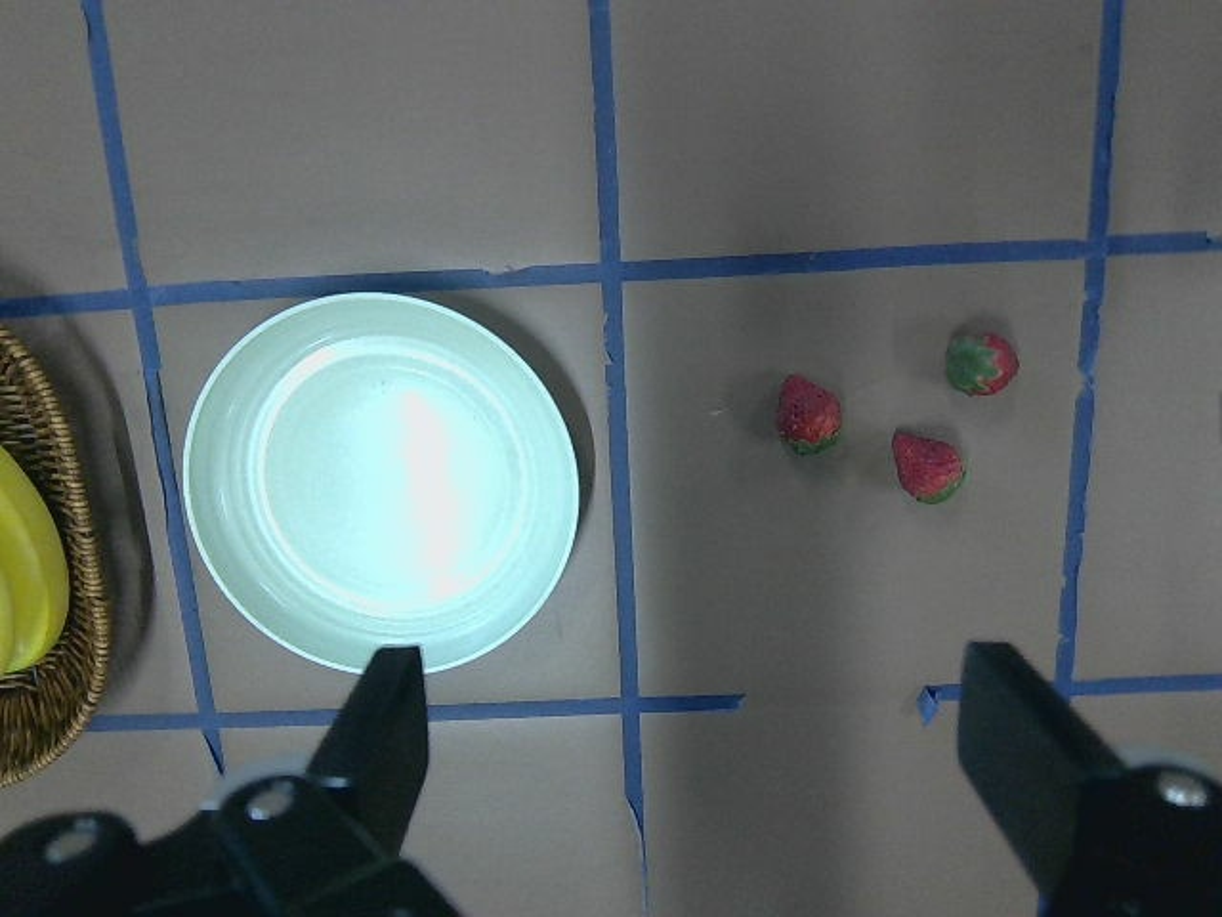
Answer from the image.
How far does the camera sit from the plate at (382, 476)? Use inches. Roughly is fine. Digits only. 18
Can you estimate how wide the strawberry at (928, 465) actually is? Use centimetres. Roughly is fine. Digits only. 3
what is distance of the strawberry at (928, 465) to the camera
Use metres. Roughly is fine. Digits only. 0.44
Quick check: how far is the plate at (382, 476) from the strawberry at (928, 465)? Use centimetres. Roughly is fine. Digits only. 27
